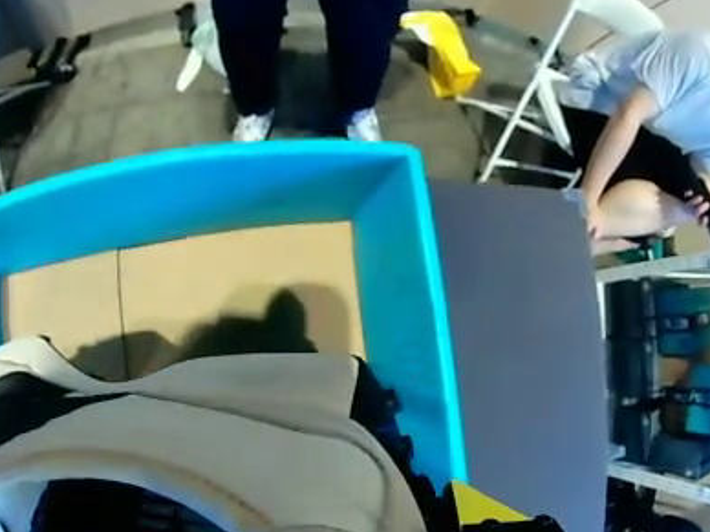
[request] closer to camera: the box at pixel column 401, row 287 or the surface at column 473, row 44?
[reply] The box at pixel column 401, row 287.
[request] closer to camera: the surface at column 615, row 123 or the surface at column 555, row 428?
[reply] The surface at column 555, row 428.
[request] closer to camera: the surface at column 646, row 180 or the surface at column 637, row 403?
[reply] The surface at column 646, row 180.
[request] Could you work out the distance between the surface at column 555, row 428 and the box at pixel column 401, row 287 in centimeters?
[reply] About 29.3 cm.
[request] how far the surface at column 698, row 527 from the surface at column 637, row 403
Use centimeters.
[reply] About 58.7 cm.
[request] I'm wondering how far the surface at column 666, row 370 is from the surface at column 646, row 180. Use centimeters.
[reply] About 67.6 cm.
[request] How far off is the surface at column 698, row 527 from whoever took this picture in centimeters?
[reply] About 71.6 cm.
